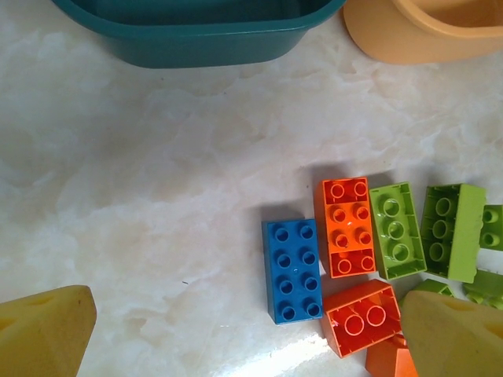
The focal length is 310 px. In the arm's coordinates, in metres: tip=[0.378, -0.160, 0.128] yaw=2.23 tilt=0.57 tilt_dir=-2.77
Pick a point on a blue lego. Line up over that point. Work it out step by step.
Blue lego: at (291, 243)
Going straight down, the gripper lands at: (217, 257)
Error right in the picture ≈ 0.045 m
Error up in the picture ≈ 0.011 m
Picture right, in the arm's axes = (cos(yaw), sin(yaw)) = (cos(2.23), sin(2.23)) = (-0.612, 0.790)
Picture up, in the arm's axes = (-sin(yaw), cos(yaw)) = (-0.790, -0.612)
Move = error right · picture right + error up · picture up = 0.045 · (-0.612, 0.790) + 0.011 · (-0.790, -0.612) = (-0.036, 0.029) m
Target = tip + move = (0.378, -0.160) + (-0.036, 0.029) = (0.342, -0.131) m
Distance to move = √((-0.036)² + 0.029²) = 0.046 m
Lined up before moving (within 0.02 m)? 0.046 ≥ 0.02, so no
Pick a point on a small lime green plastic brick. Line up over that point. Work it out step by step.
Small lime green plastic brick: at (451, 225)
Going straight down, the gripper lands at: (217, 257)
Error right in the picture ≈ 0.156 m
Error up in the picture ≈ 0.022 m
Picture right, in the arm's axes = (cos(yaw), sin(yaw)) = (cos(2.23), sin(2.23)) = (-0.612, 0.790)
Picture up, in the arm's axes = (-sin(yaw), cos(yaw)) = (-0.790, -0.612)
Move = error right · picture right + error up · picture up = 0.156 · (-0.612, 0.790) + 0.022 · (-0.790, -0.612) = (-0.113, 0.110) m
Target = tip + move = (0.378, -0.160) + (-0.113, 0.110) = (0.265, -0.050) m
Distance to move = √((-0.113)² + 0.110²) = 0.158 m
Lined up before moving (within 0.02 m)? 0.158 ≥ 0.02, so no
